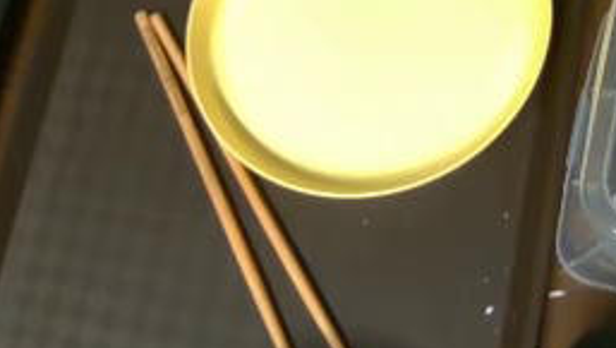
the spot at pixel <41, 75> to the spot at pixel <468, 267> depth separation: 87 millimetres.
camera depth of the spot at pixel <29, 330>: 417 millimetres.
3D dist the spot at pixel <29, 330> to the spot at pixel <468, 267>: 236 millimetres.
the spot at pixel <236, 169> camera depth: 409 millimetres.
range to the spot at pixel <614, 166>: 363 millimetres.
sensor-to-spot at pixel <545, 114> distance: 381 millimetres.
